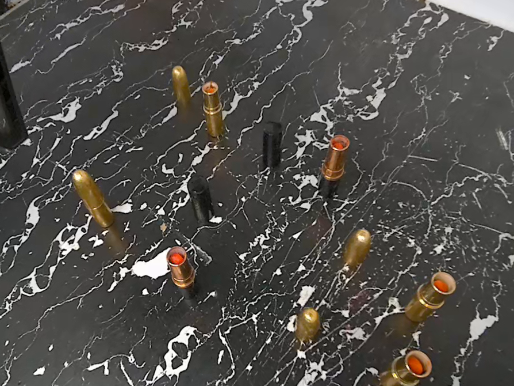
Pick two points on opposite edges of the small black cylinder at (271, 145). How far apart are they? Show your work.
Real size ≈ 4.5 cm
Opposite edges: (270, 167), (273, 121)
Size in pixels = √((273 - 270)² + (167 - 121)²) = 46 px
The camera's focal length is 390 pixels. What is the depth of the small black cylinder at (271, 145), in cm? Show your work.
Depth = focal length × real size / size in pixels = 390 × 4.5 / 46 = 38.2 cm
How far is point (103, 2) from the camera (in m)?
0.57
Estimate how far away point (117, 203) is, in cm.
41.0
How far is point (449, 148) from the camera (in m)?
0.40
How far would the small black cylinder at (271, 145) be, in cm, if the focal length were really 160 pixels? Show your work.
Depth = focal length × real size / size in pixels = 160 × 4.5 / 46 = 15.7 cm
